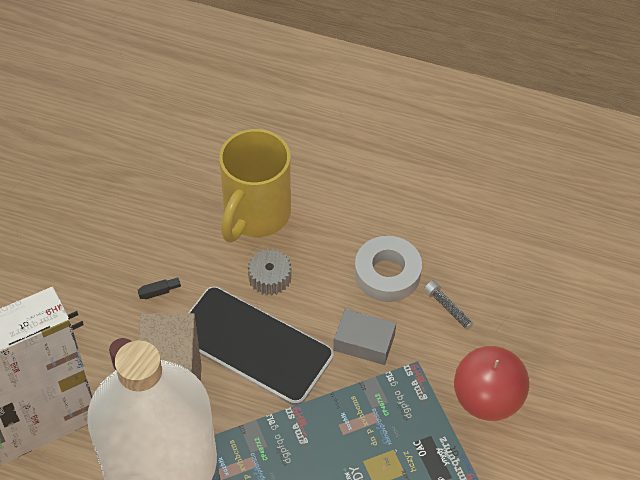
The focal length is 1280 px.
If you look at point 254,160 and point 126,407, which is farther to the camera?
point 254,160

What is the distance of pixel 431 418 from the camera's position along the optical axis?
3.804 ft

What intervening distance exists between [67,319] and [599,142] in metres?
0.623

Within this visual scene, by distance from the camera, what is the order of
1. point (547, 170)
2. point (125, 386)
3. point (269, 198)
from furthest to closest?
1. point (547, 170)
2. point (269, 198)
3. point (125, 386)

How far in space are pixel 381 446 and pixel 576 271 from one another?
0.280m

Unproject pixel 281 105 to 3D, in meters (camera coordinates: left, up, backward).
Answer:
(0.042, 0.145, -1.385)

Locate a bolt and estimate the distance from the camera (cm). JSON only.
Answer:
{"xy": [447, 303], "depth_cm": 123.2}

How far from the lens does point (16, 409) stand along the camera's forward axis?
1086 millimetres

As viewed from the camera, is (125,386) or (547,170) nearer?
(125,386)

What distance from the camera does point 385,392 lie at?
117.4 centimetres

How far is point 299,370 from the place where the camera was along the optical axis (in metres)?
1.193

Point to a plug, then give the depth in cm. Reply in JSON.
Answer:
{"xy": [158, 288], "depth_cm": 123.8}

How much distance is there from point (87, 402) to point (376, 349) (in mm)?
267

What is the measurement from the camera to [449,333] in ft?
4.025

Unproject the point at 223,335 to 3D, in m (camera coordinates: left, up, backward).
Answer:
(0.091, -0.090, -1.213)

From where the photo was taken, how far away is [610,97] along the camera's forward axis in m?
2.487

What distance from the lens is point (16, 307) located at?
3.380ft

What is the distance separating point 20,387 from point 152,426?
229 mm

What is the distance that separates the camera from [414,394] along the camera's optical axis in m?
1.173
